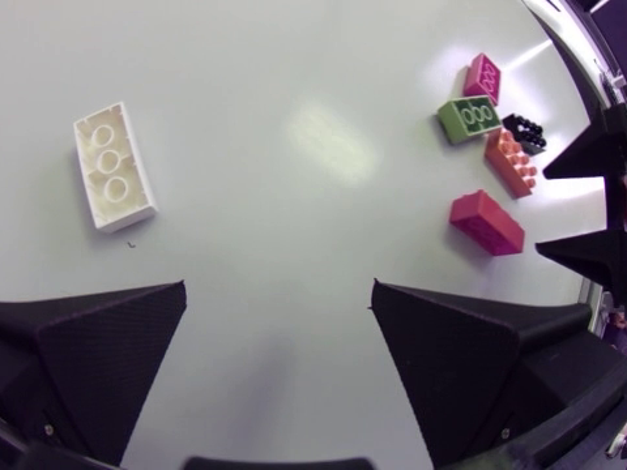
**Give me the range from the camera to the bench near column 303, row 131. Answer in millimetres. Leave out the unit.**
177

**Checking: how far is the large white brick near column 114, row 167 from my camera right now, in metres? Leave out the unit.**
0.12

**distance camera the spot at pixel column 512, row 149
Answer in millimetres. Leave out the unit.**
221

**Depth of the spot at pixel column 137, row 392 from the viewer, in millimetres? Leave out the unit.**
69

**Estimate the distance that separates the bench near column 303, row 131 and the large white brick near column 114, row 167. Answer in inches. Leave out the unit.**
4

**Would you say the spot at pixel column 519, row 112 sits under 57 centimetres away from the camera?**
yes

